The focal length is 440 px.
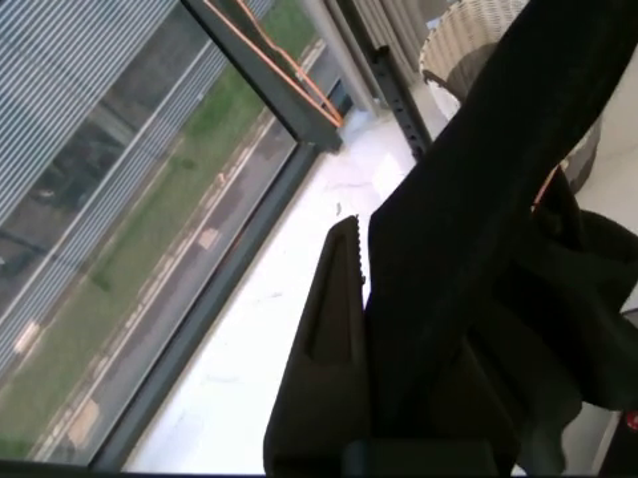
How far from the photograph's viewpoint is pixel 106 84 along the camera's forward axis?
1.197 m

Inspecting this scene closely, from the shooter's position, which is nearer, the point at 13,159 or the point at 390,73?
the point at 390,73

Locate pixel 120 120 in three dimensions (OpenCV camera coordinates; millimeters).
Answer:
(-567, -340, 1239)

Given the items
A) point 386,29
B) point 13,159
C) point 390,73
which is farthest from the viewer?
point 386,29

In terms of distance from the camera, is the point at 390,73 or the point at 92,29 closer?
the point at 390,73

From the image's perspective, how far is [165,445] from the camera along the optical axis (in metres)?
1.512

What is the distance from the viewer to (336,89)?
1710mm

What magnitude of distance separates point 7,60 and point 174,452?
1.265m

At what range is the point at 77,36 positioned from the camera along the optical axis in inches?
44.54

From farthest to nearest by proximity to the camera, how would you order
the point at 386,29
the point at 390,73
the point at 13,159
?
the point at 386,29, the point at 13,159, the point at 390,73

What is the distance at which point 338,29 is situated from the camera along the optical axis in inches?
54.76

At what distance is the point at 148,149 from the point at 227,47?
1.394 feet

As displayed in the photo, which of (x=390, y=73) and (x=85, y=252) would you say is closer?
(x=390, y=73)

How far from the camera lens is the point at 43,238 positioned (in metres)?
1.175

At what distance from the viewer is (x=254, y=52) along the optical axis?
1.383 metres

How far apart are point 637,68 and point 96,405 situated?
6.490ft

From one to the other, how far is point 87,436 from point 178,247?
2.227ft

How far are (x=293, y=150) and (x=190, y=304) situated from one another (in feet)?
2.337

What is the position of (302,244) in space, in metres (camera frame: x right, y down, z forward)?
(-0.063, 0.023, 1.650)

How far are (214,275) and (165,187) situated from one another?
397mm

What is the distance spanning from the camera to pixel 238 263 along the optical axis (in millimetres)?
1648

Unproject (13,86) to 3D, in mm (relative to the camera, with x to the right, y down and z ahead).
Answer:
(-744, -372, 1060)

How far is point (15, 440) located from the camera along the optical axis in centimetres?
125.7
